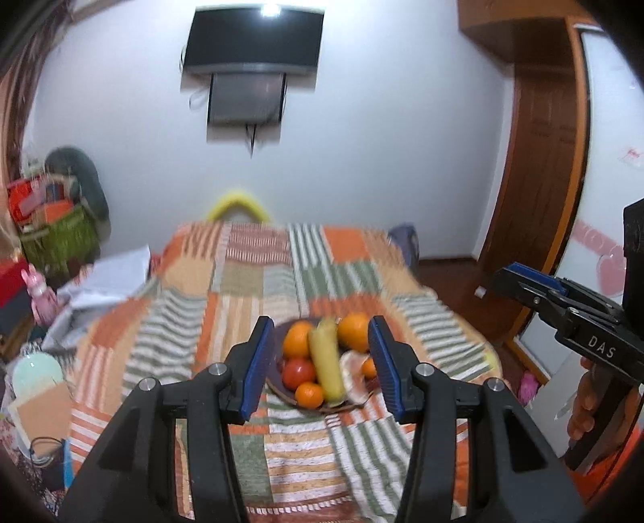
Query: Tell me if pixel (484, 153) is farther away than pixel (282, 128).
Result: Yes.
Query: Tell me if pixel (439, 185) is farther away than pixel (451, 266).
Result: No.
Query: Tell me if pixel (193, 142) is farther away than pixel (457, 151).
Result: No.
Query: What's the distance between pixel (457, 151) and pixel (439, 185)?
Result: About 0.32m.
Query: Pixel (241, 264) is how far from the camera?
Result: The depth is 0.58m.
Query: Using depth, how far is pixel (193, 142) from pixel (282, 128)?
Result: Roughly 0.50m.
